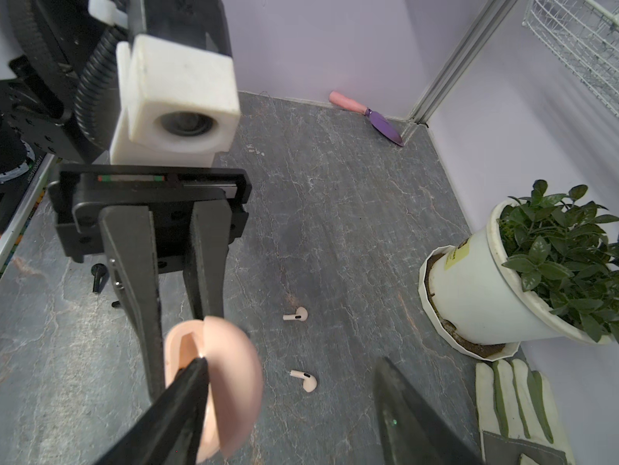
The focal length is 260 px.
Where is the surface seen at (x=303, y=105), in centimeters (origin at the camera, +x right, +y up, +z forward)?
(-1.6, 26.5, 57.2)

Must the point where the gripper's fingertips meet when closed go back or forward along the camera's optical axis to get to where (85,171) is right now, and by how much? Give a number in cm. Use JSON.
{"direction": "forward", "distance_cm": 2.4}

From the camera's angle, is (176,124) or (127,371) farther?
(127,371)

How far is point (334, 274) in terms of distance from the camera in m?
0.398

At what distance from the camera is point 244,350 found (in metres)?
0.105

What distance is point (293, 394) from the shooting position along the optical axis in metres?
0.308

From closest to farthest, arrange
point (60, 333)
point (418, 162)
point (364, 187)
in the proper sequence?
point (60, 333)
point (364, 187)
point (418, 162)

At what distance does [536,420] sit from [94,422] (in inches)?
20.64

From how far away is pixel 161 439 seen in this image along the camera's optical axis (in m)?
0.064

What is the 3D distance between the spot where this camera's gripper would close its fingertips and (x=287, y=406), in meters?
0.248

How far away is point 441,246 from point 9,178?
2.138ft

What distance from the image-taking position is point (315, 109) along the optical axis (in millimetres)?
577

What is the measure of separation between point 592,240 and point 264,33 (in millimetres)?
580

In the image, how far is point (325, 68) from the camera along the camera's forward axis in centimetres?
57.9

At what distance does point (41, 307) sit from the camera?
26.9 centimetres

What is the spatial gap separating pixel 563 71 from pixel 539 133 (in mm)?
88

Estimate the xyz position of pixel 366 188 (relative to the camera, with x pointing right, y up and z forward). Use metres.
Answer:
(0.106, 0.079, 0.504)

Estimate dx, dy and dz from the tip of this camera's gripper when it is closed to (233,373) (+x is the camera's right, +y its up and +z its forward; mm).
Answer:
(-21, -3, 4)

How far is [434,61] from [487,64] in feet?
0.339

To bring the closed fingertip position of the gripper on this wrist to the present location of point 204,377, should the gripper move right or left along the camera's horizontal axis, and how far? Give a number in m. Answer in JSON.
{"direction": "left", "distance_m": 0.029}

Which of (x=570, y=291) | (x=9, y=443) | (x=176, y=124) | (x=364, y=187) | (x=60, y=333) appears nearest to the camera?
(x=176, y=124)

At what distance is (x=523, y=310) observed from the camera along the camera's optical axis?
0.307 meters

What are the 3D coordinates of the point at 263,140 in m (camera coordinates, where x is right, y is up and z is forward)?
(-0.089, 0.166, 0.488)

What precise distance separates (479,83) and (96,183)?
697 millimetres

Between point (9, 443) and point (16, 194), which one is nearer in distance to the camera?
point (9, 443)

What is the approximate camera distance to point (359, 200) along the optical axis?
0.485 m

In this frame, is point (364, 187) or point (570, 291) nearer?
point (570, 291)
